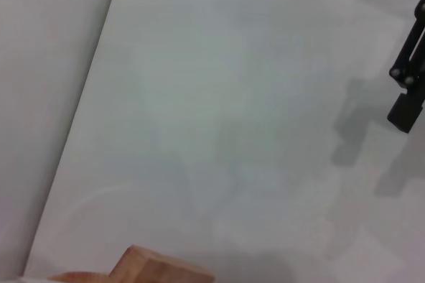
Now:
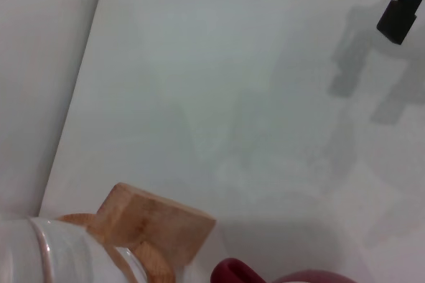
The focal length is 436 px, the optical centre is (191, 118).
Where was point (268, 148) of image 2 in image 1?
[268, 203]
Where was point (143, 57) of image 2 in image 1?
[142, 104]
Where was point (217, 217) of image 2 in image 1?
[214, 273]
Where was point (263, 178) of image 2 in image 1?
[263, 234]
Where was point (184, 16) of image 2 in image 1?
[184, 66]
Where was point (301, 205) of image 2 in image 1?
[302, 264]
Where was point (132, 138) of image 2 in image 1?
[129, 187]
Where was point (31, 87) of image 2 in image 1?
[27, 131]
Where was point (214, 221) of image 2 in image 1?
[213, 278]
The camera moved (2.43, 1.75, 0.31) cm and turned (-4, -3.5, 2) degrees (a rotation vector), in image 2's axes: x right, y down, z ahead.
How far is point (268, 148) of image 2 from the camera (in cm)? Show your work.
Match in image 1: (268, 203)
Lens distortion: small
Without the rotation = (268, 203) rotated by (4, 3.5, -2) degrees = (297, 169)
Disparity in x = 297 − 268 = 29 px
Pixels from centre = 297 − 191 = 106 px
Depth = (focal length × move right − pixels from centre × move ahead) / disparity = (436 × 2.43 − 106 × 0.31) / 29 = (1059.48 − 32.86) / 29 = 1026.62 / 29 = 35.4 cm
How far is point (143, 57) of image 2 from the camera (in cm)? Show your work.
Match in image 1: (142, 104)
Lens distortion: small
Without the rotation = (142, 104) rotated by (4, 3.5, -2) degrees = (168, 75)
Disparity in x = 168 − 143 = 25 px
Pixels from centre = 168 − 191 = -23 px
Depth = (focal length × move right − pixels from centre × move ahead) / disparity = (436 × 2.43 − (-23) × 0.31) / 25 = (1059.48 − (-7.13)) / 25 = 1066.61 / 25 = 42.7 cm
